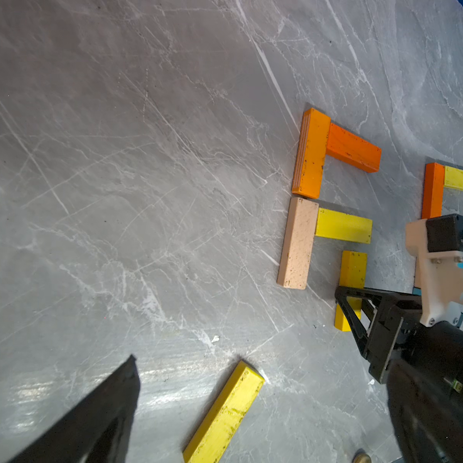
[INFO] the yellow crossbar at x=342, y=225 approach depth from the gripper tips: 0.208 m
[INFO] L/R of the yellow crossbar at x=342, y=225 w.r.t. gripper: Right
[INFO] the tan plank at x=298, y=243 left-right relation to gripper: Right
[INFO] end effector to the tan plank at x=298, y=243 axial: 0.173 m
